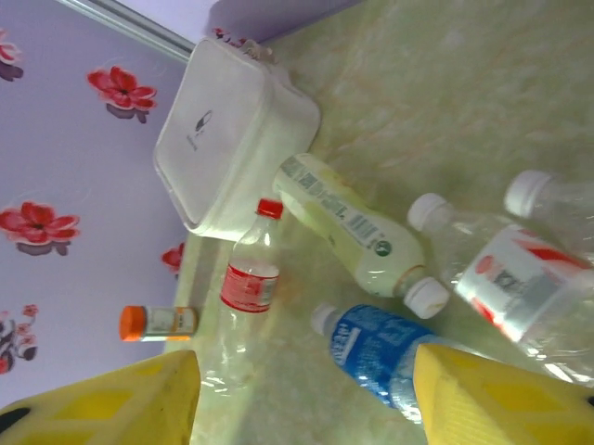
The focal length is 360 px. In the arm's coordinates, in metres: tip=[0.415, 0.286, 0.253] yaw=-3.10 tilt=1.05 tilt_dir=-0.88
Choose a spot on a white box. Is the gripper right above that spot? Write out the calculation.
White box: at (238, 120)
Spot straight below the gripper: (531, 348)
Gap right in the image ≈ -0.240 m
Gap up in the image ≈ 0.259 m
Image right, in the arm's axes = (cos(yaw), sin(yaw)) = (cos(-3.10), sin(-3.10)) = (-0.999, -0.042)
Image up, in the arm's axes = (-sin(yaw), cos(yaw)) = (0.042, -0.999)
Move = gap right · image right + gap up · image up = -0.240 · (-0.999, -0.042) + 0.259 · (0.042, -0.999) = (0.251, -0.249) m
Goal = tip + move = (0.415, 0.286) + (0.251, -0.249) = (0.666, 0.037) m
Distance to move = √(0.251² + (-0.249)²) = 0.354 m
Lined up (within 0.02 m)? 0.354 ≥ 0.02, so no
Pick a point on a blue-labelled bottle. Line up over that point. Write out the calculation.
Blue-labelled bottle: at (374, 342)
Spot straight below the gripper: (531, 348)
Gap right in the image ≈ -0.109 m
Gap up in the image ≈ 0.007 m
Image right, in the arm's axes = (cos(yaw), sin(yaw)) = (cos(-3.10), sin(-3.10)) = (-0.999, -0.042)
Image up, in the arm's axes = (-sin(yaw), cos(yaw)) = (0.042, -0.999)
Move = gap right · image right + gap up · image up = -0.109 · (-0.999, -0.042) + 0.007 · (0.042, -0.999) = (0.109, -0.002) m
Goal = tip + move = (0.415, 0.286) + (0.109, -0.002) = (0.524, 0.284) m
Distance to move = √(0.109² + (-0.002)²) = 0.109 m
Lined up before moving (within 0.02 m)? 0.109 ≥ 0.02, so no
